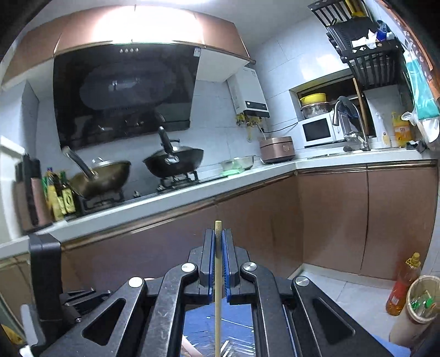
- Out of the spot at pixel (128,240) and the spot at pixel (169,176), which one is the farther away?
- the spot at pixel (169,176)
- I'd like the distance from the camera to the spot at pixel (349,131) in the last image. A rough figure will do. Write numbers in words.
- nine hundred sixty-four millimetres
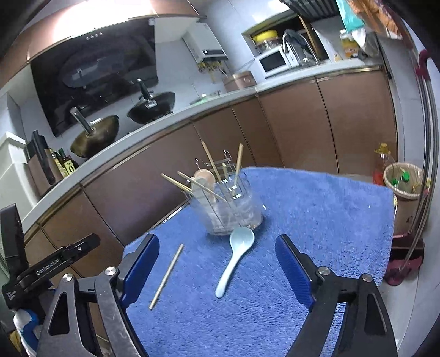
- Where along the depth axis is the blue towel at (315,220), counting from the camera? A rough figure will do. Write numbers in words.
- two hundred ninety-eight millimetres
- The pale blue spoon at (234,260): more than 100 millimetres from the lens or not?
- yes
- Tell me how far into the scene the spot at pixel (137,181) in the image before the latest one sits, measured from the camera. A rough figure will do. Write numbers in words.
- one thousand six millimetres
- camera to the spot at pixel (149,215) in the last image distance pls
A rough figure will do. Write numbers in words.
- six hundred sixty-four millimetres
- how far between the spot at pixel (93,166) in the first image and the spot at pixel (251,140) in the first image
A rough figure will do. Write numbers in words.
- one thousand three hundred fifty-six millimetres
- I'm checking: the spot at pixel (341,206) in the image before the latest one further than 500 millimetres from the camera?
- yes
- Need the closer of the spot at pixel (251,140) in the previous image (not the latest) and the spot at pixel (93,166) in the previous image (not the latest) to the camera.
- the spot at pixel (93,166) in the previous image (not the latest)
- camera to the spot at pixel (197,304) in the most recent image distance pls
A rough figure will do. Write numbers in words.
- two hundred forty-six millimetres
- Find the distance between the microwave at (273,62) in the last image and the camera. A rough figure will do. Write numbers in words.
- one thousand one hundred seventy-eight millimetres
